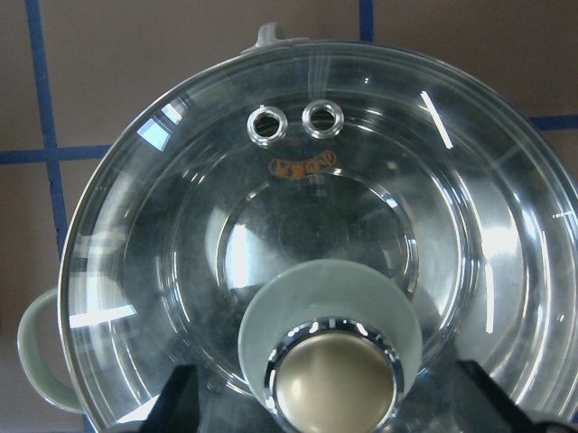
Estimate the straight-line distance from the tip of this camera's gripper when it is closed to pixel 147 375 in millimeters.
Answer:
107

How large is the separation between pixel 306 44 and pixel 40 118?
0.795 ft

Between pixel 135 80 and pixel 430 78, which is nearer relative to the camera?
pixel 430 78

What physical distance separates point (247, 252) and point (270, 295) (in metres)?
0.104

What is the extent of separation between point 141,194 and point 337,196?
0.379ft

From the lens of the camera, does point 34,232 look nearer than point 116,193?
No

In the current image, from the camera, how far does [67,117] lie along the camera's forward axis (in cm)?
31.3

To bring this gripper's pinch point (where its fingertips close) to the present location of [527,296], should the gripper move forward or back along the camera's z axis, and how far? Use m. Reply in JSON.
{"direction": "forward", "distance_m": 0.043}

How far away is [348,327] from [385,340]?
1.4 centimetres

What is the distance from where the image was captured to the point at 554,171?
0.581 feet

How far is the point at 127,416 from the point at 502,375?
0.617 feet

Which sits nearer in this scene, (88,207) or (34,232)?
(88,207)

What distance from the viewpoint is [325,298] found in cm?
15.9

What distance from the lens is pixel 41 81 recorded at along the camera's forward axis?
30.9cm

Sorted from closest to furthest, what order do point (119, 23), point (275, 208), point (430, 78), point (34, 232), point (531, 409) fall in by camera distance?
1. point (430, 78)
2. point (531, 409)
3. point (275, 208)
4. point (119, 23)
5. point (34, 232)

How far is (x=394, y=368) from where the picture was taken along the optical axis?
146mm

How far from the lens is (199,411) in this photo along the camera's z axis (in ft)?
0.479

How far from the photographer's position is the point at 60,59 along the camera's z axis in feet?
1.006

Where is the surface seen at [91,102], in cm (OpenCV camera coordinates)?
(-15.1, -8.3, 31.1)

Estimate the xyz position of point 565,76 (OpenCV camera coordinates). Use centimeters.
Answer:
(19.4, -9.9, 29.7)

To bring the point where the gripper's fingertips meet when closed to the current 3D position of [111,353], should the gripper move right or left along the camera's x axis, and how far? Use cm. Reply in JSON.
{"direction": "left", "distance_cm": 10.1}

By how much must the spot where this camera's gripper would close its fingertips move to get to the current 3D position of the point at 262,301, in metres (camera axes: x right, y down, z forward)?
(-0.023, -0.025, 0.005)

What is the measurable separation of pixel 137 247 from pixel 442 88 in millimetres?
162

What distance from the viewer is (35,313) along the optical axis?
20.8 centimetres

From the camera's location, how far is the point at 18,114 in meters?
0.313

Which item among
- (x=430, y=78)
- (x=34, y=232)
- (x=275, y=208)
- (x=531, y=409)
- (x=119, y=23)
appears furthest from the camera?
(x=34, y=232)

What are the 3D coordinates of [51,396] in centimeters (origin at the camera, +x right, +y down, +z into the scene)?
(-12.5, 9.4, 21.3)
